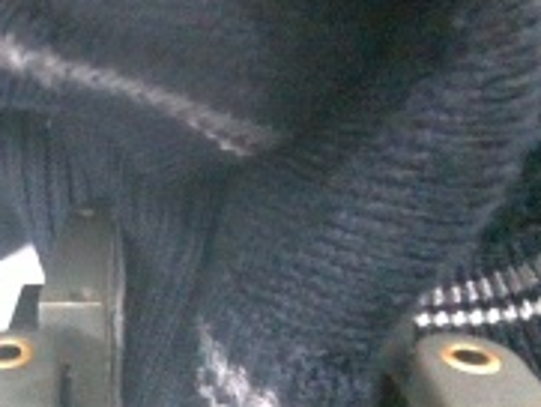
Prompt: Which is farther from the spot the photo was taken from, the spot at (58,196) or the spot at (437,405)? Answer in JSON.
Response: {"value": "spot at (58,196)"}

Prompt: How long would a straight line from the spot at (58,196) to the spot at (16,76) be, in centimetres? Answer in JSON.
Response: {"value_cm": 2.4}

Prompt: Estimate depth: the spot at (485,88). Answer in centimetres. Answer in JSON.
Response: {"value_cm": 7.7}

